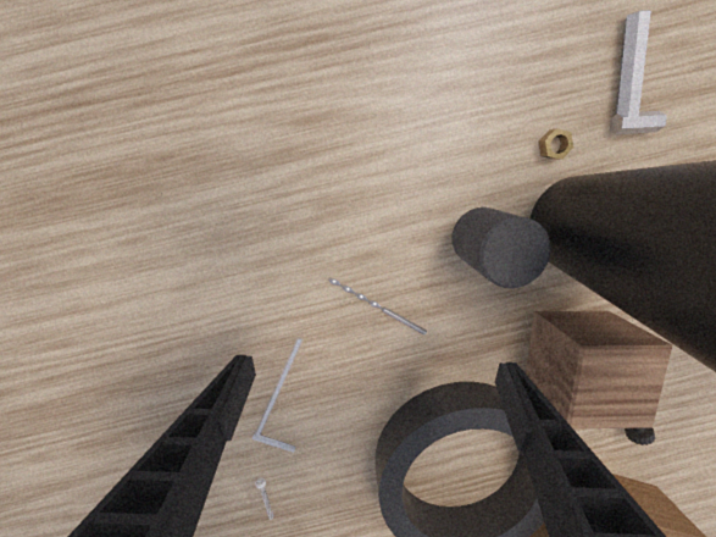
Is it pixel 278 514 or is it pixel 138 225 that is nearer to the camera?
pixel 138 225

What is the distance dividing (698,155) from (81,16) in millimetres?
295

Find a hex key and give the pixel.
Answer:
[273, 399]

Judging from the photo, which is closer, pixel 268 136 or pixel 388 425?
pixel 268 136

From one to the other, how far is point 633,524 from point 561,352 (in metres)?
0.092

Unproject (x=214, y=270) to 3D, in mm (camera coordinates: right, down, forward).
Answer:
(-73, 1, 186)

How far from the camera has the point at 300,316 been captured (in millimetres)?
195

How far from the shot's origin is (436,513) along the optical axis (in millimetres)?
226

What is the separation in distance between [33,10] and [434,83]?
0.173 meters

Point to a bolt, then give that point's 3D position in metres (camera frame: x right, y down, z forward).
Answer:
(261,486), at (-0.056, 0.125, 0.216)

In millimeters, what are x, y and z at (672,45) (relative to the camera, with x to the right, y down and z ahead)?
(148, -105, 166)

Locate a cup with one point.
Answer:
(667,253)

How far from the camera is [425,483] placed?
0.227 metres

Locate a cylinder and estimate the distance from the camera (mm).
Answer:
(501, 245), 146 mm

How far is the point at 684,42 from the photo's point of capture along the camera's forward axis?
0.166 m

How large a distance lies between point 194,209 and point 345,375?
11.7 cm

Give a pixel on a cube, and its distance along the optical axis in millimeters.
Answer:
(598, 367), 161 millimeters

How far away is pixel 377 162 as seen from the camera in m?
0.175

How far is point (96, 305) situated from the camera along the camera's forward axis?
7.41 inches

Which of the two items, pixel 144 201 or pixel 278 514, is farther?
pixel 278 514

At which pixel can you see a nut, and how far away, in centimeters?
[564, 144], 17.3 centimeters

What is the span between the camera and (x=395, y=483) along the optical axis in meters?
0.196

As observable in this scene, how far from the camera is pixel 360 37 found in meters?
0.160
